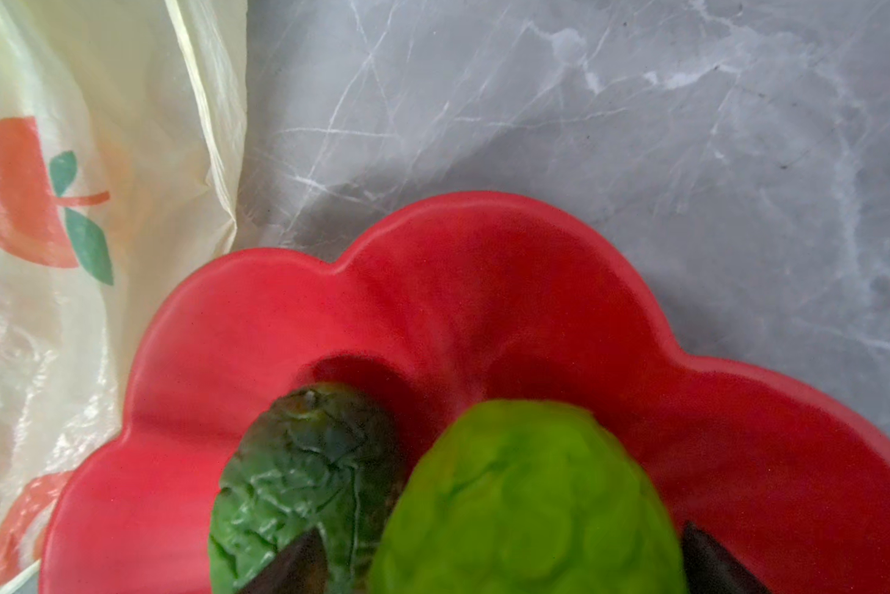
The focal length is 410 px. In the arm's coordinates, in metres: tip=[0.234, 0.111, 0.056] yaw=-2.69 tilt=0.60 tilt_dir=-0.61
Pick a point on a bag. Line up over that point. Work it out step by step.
Bag: pixel (96, 205)
Where the gripper would land: (493, 551)
Error right in the image: about -0.115 m
Error up in the image: about 0.083 m
Image right, in the arm's axes = (cos(yaw), sin(yaw)) = (cos(-2.69), sin(-2.69)) = (-0.900, -0.436)
Image up, in the arm's axes = (-sin(yaw), cos(yaw)) = (0.436, -0.900)
Move = error right * image right + error up * image up = -0.115 * (-0.900, -0.436) + 0.083 * (0.436, -0.900) = (0.140, -0.025) m
Target = tip + move = (0.234, 0.111) + (0.140, -0.025) = (0.374, 0.086) m
Length of the move = sqrt(0.140^2 + (-0.025)^2) = 0.142 m
Lined up to begin with (within 0.02 m)? 0.142 >= 0.02, so no
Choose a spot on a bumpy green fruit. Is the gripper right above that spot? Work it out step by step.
Bumpy green fruit: pixel (531, 590)
Where the gripper would land: (493, 551)
Error right in the image: about 0.014 m
Error up in the image: about 0.006 m, after correcting for the viewing angle (in raw pixels, the point is below the landing spot)
Image right, in the arm's axes = (cos(yaw), sin(yaw)) = (cos(-2.69), sin(-2.69)) = (-0.900, -0.436)
Image up, in the arm's axes = (-sin(yaw), cos(yaw)) = (0.436, -0.900)
Move = error right * image right + error up * image up = 0.014 * (-0.900, -0.436) + 0.006 * (0.436, -0.900) = (-0.010, -0.012) m
Target = tip + move = (0.234, 0.111) + (-0.010, -0.012) = (0.224, 0.099) m
Length of the move = sqrt((-0.010)^2 + (-0.012)^2) = 0.016 m
Lined up (within 0.02 m)? 0.016 < 0.02, so yes
